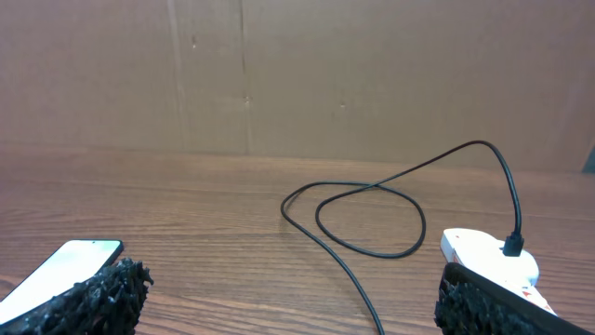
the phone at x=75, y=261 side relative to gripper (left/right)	left
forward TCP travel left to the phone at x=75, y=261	19.5 centimetres
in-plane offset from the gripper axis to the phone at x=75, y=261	25.5 centimetres to the left and 17.3 centimetres down
